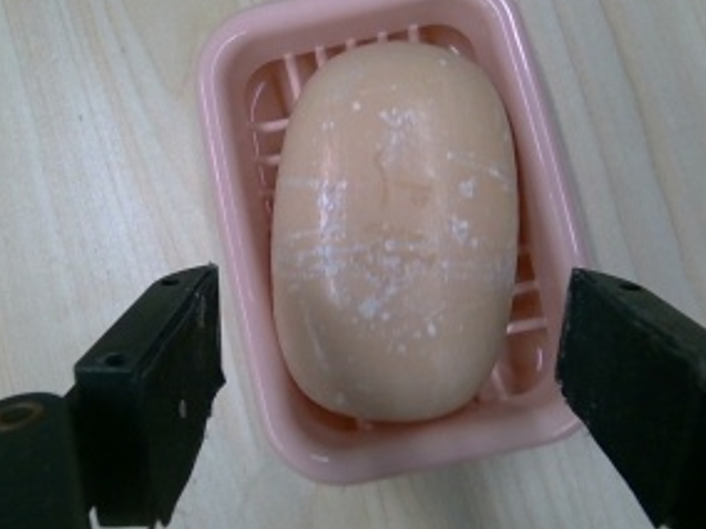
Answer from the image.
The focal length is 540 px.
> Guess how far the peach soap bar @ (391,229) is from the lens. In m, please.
About 0.120 m.
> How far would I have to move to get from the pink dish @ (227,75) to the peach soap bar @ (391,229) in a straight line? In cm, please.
About 6.0 cm.
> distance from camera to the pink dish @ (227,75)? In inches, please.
About 5.4 in.
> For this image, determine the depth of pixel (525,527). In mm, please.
About 157 mm.
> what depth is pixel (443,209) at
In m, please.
About 0.121 m.
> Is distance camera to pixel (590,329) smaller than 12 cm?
Yes.
